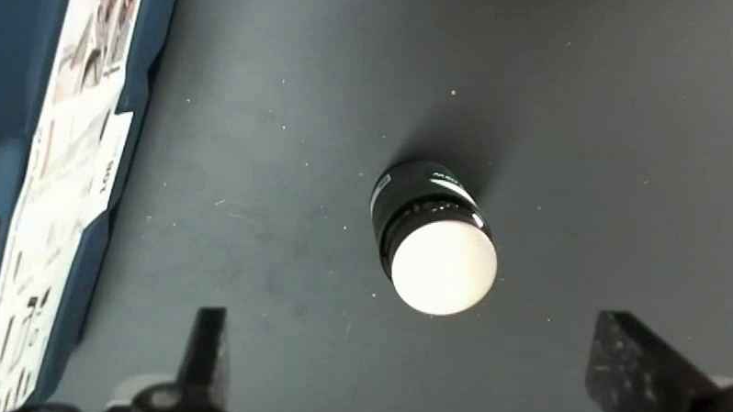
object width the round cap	0.055 meters
